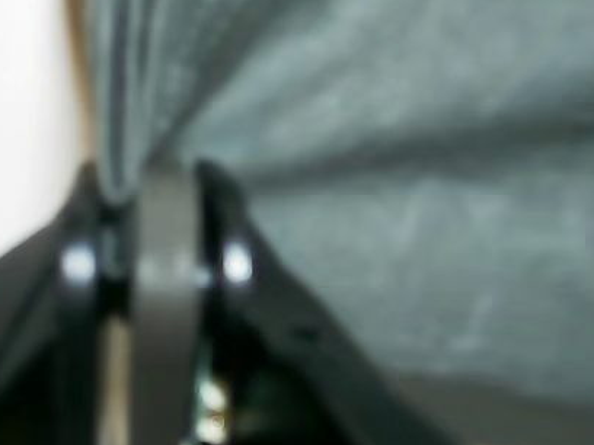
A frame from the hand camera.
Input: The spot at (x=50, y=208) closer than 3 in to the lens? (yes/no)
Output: No.
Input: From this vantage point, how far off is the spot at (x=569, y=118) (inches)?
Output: 5.8
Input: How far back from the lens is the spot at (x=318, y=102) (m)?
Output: 0.141
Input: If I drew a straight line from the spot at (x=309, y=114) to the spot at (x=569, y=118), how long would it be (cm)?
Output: 4.4
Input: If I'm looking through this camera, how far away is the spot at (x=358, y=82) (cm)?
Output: 14.2
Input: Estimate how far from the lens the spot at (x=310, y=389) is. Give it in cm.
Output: 7.7
